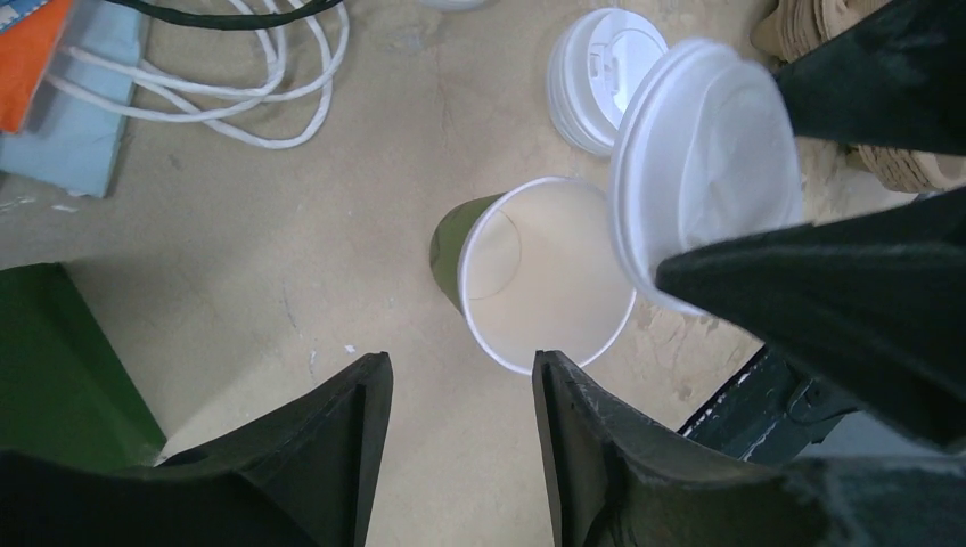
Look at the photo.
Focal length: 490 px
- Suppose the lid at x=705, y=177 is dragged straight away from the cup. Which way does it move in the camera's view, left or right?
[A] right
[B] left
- [A]
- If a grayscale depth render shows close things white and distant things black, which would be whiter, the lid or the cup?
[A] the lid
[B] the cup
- [A]
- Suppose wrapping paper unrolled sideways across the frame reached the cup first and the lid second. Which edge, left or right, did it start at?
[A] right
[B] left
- [B]
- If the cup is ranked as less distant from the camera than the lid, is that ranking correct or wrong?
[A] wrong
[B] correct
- [A]
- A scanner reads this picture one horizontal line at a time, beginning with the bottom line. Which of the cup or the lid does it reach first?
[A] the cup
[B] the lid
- [A]
